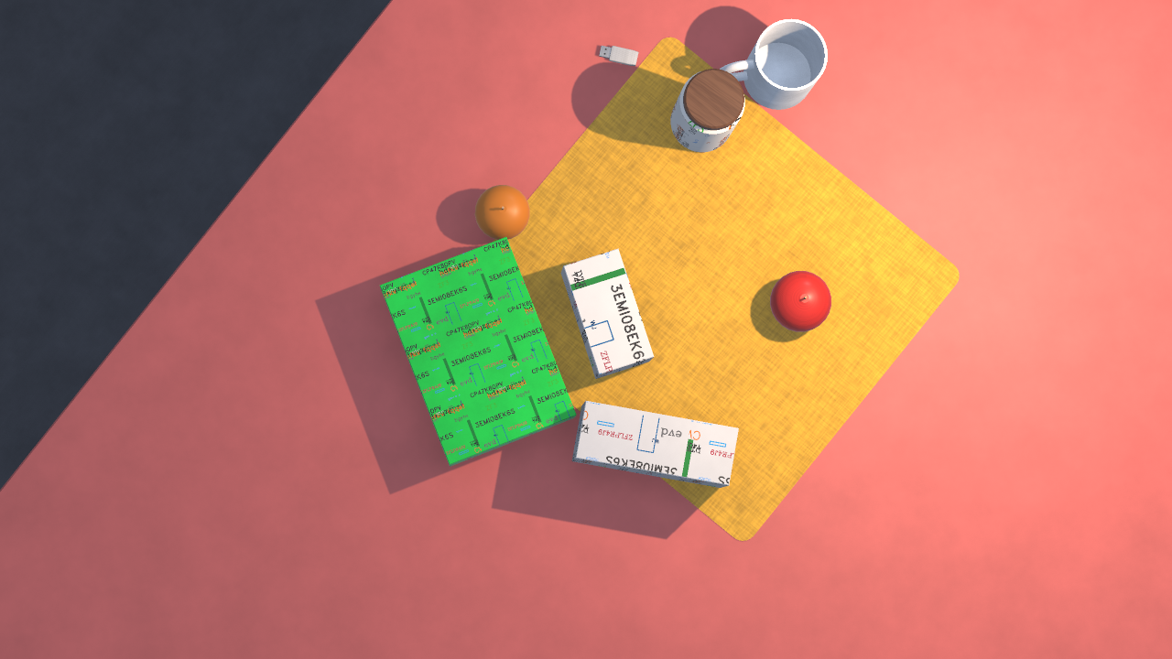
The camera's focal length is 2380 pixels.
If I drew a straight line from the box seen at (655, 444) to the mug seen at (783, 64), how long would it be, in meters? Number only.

0.47

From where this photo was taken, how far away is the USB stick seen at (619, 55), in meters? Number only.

2.66

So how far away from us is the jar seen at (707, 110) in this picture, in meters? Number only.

2.52

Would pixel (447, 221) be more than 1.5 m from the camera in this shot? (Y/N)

Y.

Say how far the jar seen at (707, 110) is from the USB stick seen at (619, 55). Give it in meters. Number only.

0.18

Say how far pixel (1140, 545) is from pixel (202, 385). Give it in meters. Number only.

1.05

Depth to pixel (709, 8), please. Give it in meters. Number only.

2.68

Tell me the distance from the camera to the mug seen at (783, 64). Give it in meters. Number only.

2.67

